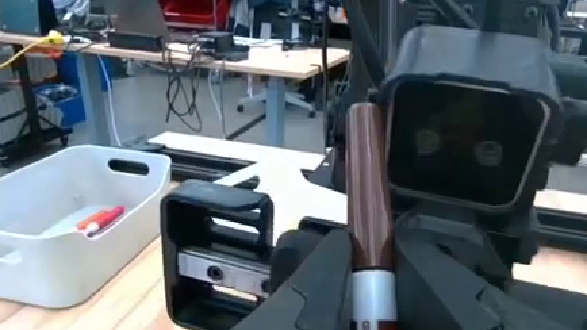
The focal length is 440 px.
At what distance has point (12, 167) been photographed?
9.459 ft

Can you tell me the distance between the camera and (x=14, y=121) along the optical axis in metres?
2.913

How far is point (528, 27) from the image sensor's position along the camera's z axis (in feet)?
0.562

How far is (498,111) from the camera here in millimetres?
118

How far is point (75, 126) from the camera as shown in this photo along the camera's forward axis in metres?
3.371

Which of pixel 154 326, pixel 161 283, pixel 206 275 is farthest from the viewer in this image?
pixel 161 283

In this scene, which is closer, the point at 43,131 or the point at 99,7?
the point at 99,7

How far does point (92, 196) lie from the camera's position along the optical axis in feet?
1.887

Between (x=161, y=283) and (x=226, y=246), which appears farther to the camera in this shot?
(x=161, y=283)

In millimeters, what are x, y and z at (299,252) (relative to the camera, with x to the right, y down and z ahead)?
(2, 25, 123)

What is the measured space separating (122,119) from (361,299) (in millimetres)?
3588

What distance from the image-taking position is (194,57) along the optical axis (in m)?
2.010

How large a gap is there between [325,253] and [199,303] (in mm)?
99

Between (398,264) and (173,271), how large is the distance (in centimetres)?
9.5

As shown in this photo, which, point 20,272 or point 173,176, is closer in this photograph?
point 20,272

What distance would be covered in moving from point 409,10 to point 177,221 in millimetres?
130

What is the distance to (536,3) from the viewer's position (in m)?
0.169

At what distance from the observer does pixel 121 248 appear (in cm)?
45.6

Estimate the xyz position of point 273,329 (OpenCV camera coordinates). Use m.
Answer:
(-0.003, 0.023, 0.061)

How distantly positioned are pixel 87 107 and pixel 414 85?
321.3 cm

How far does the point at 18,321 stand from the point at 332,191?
33.8 centimetres

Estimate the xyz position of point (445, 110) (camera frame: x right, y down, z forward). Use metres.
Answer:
(0.044, -0.016, 0.123)

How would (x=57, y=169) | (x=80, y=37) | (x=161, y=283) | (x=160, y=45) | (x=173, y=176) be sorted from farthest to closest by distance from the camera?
(x=80, y=37), (x=160, y=45), (x=173, y=176), (x=57, y=169), (x=161, y=283)
